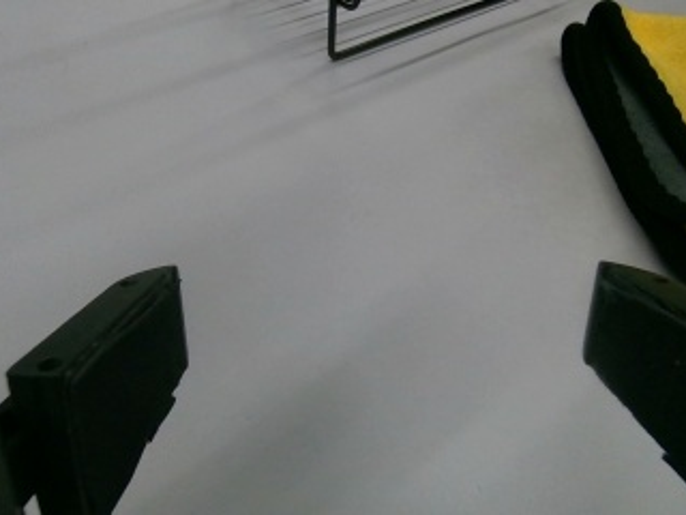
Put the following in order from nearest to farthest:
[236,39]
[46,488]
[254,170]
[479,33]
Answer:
[46,488] → [254,170] → [236,39] → [479,33]

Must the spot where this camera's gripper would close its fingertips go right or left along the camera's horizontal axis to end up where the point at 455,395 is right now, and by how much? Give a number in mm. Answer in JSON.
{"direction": "right", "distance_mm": 29}

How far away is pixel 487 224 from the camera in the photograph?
0.203 m

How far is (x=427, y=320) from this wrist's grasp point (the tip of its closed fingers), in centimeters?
6.5

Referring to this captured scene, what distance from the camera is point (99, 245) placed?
0.182m

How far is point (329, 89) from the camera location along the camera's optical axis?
0.834 ft

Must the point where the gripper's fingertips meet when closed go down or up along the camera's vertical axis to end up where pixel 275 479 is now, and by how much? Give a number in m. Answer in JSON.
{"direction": "down", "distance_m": 0.058}

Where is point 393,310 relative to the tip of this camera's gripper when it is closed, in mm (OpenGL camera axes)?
(11, -12, -61)

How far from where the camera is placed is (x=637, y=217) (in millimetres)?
210

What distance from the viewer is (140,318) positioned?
0.251 ft

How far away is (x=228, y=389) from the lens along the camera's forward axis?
152 mm

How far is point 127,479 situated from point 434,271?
13.6cm

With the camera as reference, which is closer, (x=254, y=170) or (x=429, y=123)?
(x=254, y=170)

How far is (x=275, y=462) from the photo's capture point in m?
0.140

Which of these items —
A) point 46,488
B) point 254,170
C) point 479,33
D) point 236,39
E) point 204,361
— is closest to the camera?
point 46,488

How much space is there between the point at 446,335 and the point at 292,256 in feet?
0.218

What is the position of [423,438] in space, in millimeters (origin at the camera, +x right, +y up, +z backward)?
(25, -57, -147)

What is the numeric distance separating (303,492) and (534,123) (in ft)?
0.698

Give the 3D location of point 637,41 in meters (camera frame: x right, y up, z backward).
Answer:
(0.172, 0.126, -0.271)

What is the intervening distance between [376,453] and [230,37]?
0.815ft

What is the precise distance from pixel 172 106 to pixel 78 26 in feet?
0.330

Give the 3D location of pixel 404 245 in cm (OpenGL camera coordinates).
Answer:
(2.5, 0.5, -19.3)

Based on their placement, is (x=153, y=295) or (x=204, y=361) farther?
(x=204, y=361)

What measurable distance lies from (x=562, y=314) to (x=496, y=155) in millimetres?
89

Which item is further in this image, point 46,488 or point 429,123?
point 429,123

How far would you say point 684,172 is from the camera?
22.4 cm

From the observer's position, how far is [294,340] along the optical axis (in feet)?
0.538
